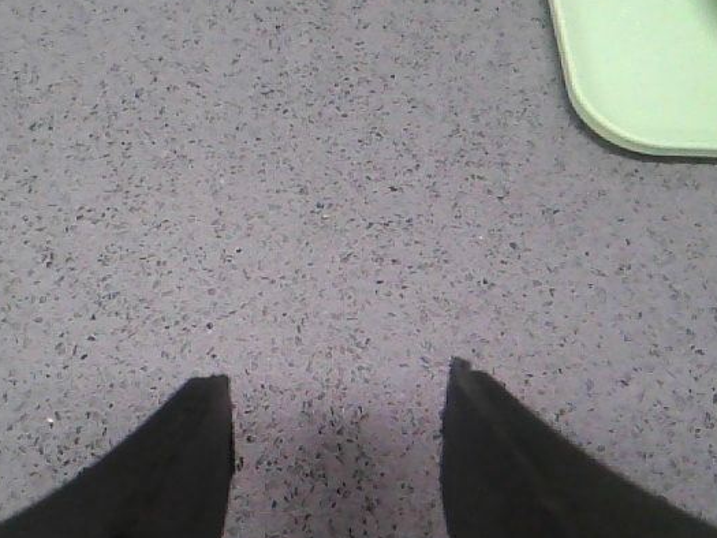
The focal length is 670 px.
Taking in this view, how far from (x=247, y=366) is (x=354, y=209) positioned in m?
0.08

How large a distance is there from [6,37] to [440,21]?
19.7 centimetres

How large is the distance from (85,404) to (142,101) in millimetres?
130

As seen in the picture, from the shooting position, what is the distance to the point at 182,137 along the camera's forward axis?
27.5 centimetres

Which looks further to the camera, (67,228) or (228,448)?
(67,228)

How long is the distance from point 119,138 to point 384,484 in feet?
0.56

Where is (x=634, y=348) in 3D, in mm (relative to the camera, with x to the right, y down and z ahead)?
(102, 30, 253)

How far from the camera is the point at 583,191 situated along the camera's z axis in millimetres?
283

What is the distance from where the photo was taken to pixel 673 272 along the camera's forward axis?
0.27 m

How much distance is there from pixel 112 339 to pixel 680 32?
0.29 metres

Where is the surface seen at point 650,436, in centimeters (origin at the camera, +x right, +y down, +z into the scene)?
(10.1, 5.8, 23.9)

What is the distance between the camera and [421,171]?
0.917 feet

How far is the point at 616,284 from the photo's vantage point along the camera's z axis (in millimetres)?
265

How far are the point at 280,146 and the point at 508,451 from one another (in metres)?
0.21

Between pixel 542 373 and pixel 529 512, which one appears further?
pixel 542 373

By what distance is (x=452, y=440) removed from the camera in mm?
113

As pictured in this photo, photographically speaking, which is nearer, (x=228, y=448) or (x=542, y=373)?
(x=228, y=448)

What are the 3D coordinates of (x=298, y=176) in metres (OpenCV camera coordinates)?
(-0.025, -0.038, 0.272)

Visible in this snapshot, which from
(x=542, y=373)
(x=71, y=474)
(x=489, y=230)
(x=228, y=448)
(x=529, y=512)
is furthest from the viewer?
(x=489, y=230)

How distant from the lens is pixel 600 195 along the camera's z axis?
283mm

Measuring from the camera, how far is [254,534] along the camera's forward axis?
0.21 metres

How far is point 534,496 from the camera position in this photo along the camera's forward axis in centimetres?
8.1

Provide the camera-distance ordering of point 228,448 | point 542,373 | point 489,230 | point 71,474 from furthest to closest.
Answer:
point 489,230 → point 542,373 → point 71,474 → point 228,448
